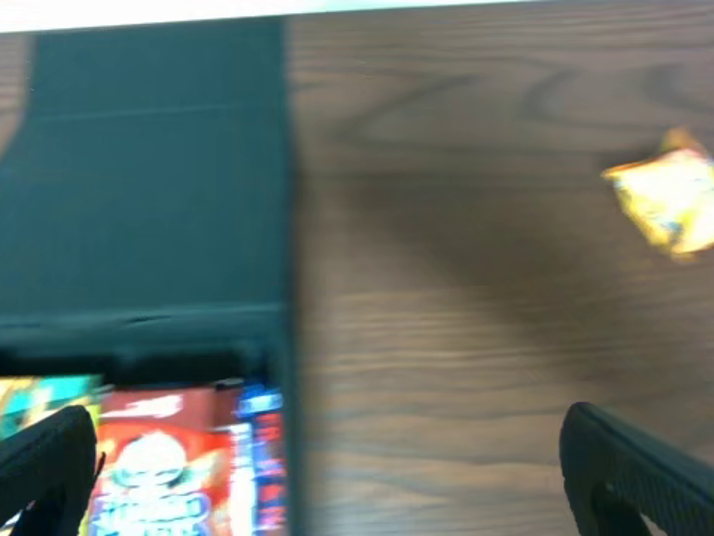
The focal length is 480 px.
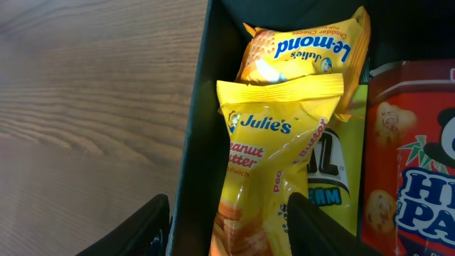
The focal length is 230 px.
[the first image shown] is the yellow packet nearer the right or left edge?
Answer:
right
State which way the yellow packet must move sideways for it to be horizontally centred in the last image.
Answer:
left
